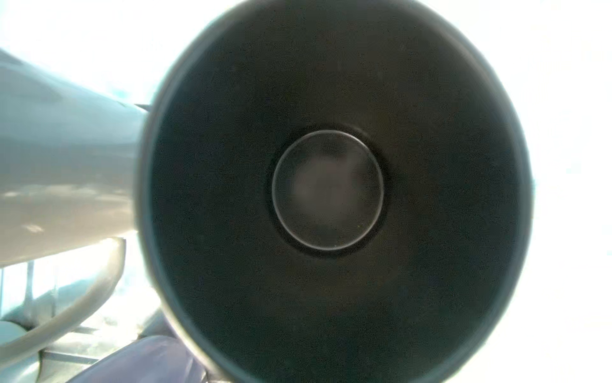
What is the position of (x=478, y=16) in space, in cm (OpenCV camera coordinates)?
(11.2, -11.6, 15.5)

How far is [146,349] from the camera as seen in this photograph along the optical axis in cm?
14.2

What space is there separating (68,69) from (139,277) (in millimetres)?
160

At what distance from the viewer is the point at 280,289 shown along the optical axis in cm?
9.0

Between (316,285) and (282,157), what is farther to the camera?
(282,157)

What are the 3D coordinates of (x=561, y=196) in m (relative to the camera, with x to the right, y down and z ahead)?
(0.170, 0.007, 0.152)

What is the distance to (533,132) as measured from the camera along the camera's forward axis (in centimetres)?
15.3

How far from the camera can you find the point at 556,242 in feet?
0.499

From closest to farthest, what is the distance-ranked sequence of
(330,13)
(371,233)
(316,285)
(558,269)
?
(330,13) < (316,285) < (371,233) < (558,269)

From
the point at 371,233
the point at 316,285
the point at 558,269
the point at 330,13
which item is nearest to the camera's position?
the point at 330,13

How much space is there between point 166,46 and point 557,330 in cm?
34.8

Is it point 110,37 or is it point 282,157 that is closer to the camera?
point 282,157

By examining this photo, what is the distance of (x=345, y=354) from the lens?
6.3cm

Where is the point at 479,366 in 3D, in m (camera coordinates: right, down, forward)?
(0.112, 0.123, 0.154)

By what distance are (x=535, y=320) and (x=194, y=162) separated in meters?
0.232

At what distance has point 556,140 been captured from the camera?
153 millimetres

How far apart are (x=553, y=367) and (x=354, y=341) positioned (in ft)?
0.626

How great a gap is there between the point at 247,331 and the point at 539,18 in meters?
0.251

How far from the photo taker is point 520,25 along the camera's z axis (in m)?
0.154

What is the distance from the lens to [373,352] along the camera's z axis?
0.205ft

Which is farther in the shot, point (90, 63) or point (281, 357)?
point (90, 63)

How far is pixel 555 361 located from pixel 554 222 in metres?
0.094

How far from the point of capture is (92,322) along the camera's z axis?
16.4cm
